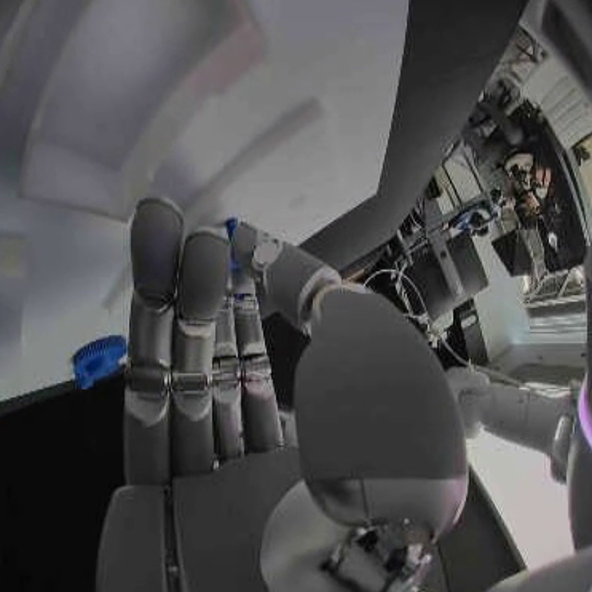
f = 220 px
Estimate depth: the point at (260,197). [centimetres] 13.3
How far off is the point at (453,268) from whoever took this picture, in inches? 39.4
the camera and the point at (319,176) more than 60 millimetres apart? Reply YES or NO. YES
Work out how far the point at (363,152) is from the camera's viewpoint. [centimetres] 14.9
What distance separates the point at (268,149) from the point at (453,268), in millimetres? 1259
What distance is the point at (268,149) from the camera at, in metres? 0.102
